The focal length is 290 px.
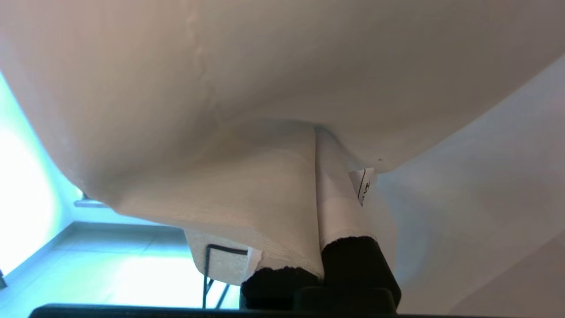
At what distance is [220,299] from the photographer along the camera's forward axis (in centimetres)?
176.4

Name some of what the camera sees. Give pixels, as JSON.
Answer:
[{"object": "curtain", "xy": [265, 88]}]

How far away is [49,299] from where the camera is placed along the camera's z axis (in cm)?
178.1
